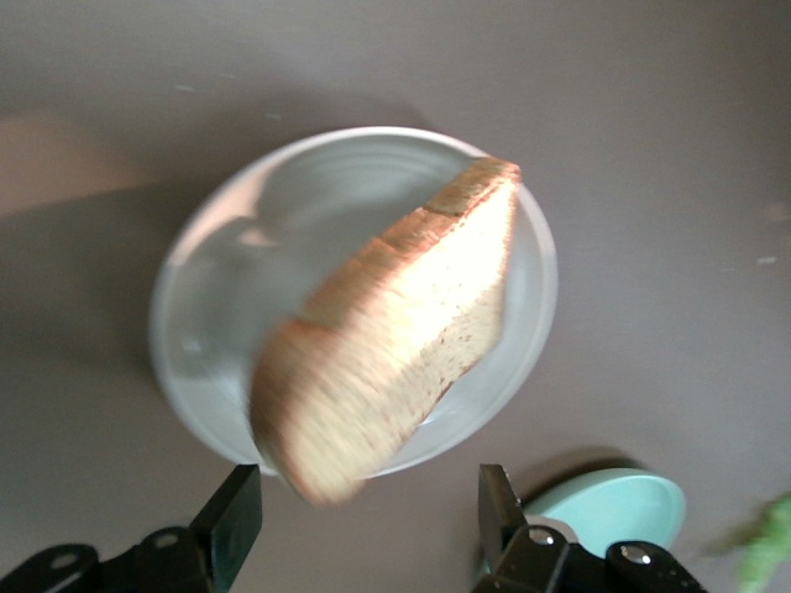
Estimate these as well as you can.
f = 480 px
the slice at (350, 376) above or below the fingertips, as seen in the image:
above
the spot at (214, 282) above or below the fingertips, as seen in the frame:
above
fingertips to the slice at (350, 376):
38 mm
